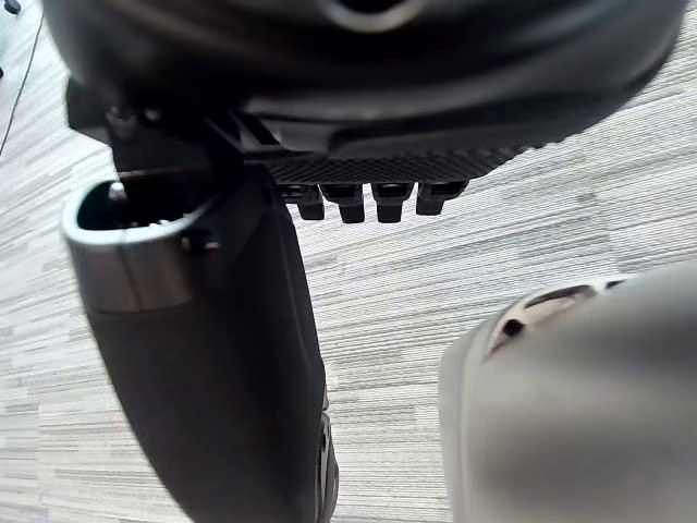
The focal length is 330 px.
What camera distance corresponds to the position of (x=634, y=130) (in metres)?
0.48

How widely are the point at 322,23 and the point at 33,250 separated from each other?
1.43 metres

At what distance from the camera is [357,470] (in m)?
0.57

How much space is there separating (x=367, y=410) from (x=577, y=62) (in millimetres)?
599

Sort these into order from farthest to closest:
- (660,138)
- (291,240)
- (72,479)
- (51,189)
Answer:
(51,189)
(72,479)
(660,138)
(291,240)

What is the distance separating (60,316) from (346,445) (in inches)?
35.98

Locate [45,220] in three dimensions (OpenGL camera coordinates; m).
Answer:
(-0.978, 0.142, -1.029)

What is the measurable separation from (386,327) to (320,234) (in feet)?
0.73

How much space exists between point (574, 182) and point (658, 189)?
0.10 m

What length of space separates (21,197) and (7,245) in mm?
171

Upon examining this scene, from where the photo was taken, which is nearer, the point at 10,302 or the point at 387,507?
the point at 387,507

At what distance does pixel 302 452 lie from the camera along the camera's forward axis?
6.6 centimetres

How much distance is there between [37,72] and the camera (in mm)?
1208

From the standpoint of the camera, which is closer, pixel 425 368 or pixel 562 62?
pixel 562 62

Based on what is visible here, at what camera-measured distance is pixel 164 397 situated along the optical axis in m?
0.05

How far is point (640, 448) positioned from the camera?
0.590 feet

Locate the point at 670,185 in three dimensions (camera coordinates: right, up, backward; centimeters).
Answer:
(43.8, 11.1, -45.2)

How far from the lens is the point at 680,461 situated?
16.6 centimetres

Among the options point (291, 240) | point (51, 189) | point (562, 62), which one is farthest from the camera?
point (51, 189)

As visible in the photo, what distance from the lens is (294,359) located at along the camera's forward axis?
0.06 meters

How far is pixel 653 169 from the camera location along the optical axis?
1.514 feet

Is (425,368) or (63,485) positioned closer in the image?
(425,368)

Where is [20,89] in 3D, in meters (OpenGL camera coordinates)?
(-1.312, 0.689, -1.247)
